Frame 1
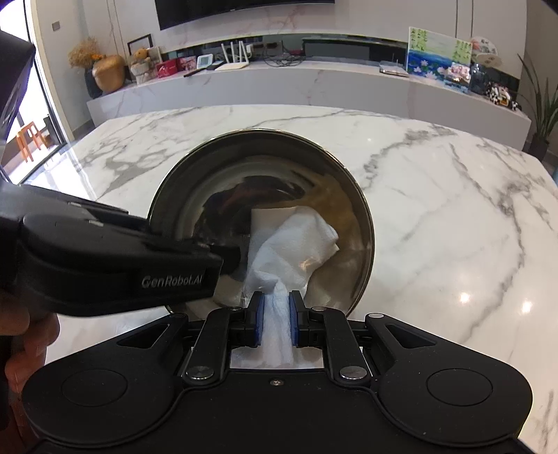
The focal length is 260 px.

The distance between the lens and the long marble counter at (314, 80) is 120.1 centimetres.
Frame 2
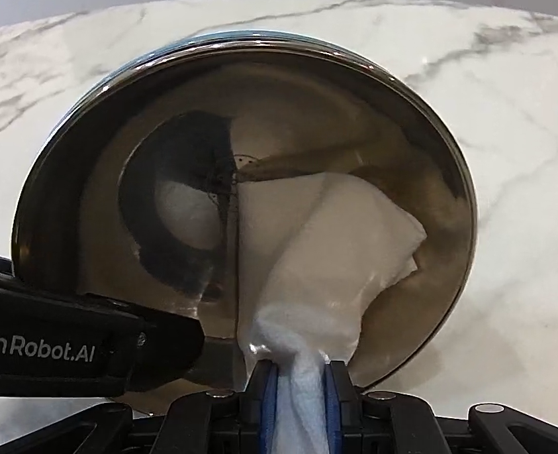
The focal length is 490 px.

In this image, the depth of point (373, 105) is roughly 11.0 centimetres.
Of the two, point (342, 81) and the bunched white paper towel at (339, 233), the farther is the bunched white paper towel at (339, 233).
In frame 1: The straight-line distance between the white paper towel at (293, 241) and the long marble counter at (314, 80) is 135.2 centimetres.
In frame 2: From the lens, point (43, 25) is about 52.8 centimetres away.
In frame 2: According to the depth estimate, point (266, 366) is 12.6 centimetres from the camera.
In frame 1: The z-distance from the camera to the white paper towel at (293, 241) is 14.1 centimetres.
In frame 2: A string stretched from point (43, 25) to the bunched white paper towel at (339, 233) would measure 56.2 centimetres.
